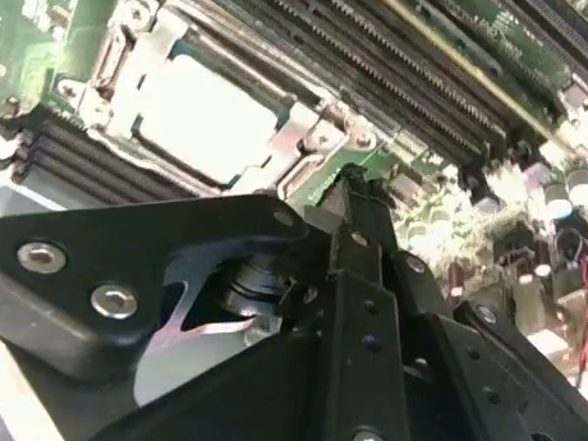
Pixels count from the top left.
Prompt: Can you see whether the spot at pixel 246,375 or the bright square seen at 202,116 is farther from the camera?
A) the spot at pixel 246,375
B) the bright square seen at 202,116
Response: B) the bright square seen at 202,116

Prompt: Which is farther out, the spot at pixel 248,230 or the spot at pixel 372,168?
A) the spot at pixel 372,168
B) the spot at pixel 248,230
Response: A) the spot at pixel 372,168

Prompt: Report the depth value at the spot at pixel 309,30.
A) 6 cm
B) 15 cm
C) 4 cm
D) 9 cm
Response: B) 15 cm

Prompt: Please tell me the depth of the spot at pixel 111,295 as seen from the camera.
A) 7 cm
B) 3 cm
Response: A) 7 cm

Prompt: Which is closest to the camera between the spot at pixel 136,156 and the spot at pixel 4,395?
A) the spot at pixel 4,395
B) the spot at pixel 136,156
Response: A) the spot at pixel 4,395

Prompt: Let me check the distance from the bright square seen at 202,116 to the spot at pixel 309,30.
A) 5 cm
B) 20 cm
C) 40 cm
D) 10 cm
Response: A) 5 cm

